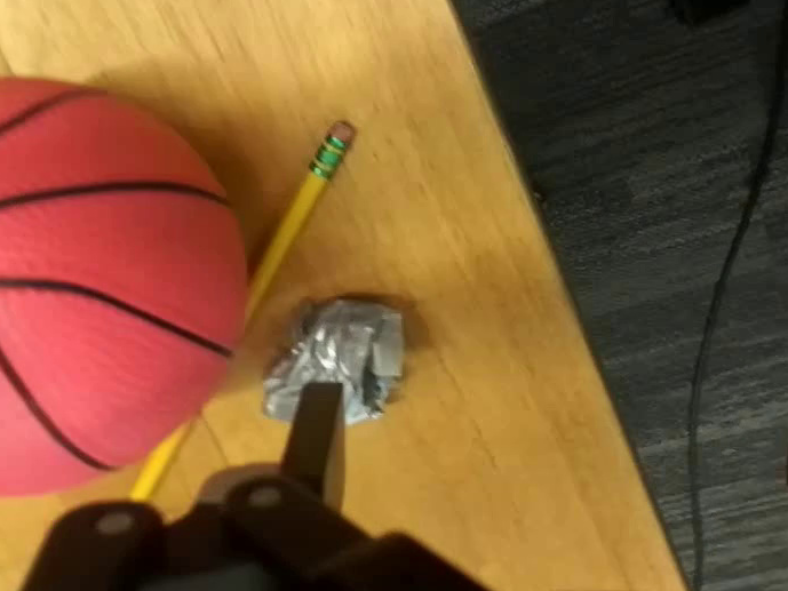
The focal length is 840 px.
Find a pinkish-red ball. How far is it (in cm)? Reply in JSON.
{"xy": [10, 292], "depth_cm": 19.3}
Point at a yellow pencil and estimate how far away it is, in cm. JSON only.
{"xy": [295, 218], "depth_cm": 27.9}
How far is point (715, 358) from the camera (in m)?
1.215
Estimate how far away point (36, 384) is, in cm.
19.9
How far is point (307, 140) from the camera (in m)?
0.277
